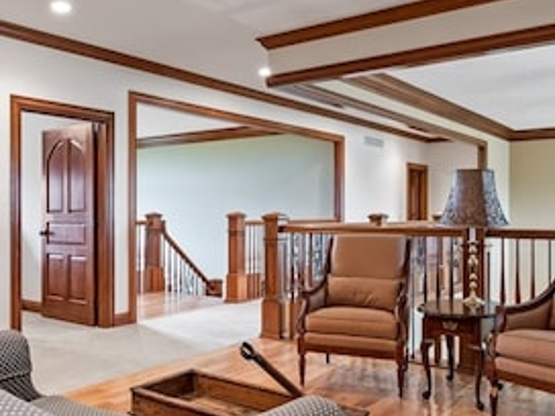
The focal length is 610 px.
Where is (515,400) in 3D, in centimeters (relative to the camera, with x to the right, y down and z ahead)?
(136, 112, 359)

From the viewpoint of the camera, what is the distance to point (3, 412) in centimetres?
112

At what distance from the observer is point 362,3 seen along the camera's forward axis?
4.23 m

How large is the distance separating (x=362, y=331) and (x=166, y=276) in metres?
4.95

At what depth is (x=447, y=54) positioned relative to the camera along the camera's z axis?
13.8 feet

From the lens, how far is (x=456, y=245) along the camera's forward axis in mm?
5952

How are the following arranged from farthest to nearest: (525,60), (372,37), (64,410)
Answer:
(525,60) → (372,37) → (64,410)

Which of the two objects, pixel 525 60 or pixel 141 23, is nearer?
pixel 141 23

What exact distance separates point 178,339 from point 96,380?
4.26 feet

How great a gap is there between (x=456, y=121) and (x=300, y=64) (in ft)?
12.8

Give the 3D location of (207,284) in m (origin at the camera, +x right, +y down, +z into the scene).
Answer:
(-1.00, 1.07, 8.29)

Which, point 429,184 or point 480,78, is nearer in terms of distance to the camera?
point 480,78

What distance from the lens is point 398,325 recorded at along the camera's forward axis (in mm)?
3673

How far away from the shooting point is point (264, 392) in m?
2.31

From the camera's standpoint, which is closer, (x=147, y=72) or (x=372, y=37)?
(x=372, y=37)

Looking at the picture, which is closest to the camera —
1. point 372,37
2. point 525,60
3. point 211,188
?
point 372,37

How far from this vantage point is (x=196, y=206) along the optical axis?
9940mm

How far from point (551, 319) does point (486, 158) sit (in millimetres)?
6253

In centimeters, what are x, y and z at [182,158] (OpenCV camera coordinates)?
(-161, -82, 1005)

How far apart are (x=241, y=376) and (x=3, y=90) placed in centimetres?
276

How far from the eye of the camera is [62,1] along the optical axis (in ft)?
13.2

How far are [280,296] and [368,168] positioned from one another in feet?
14.9

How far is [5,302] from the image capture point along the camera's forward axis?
4.49 m
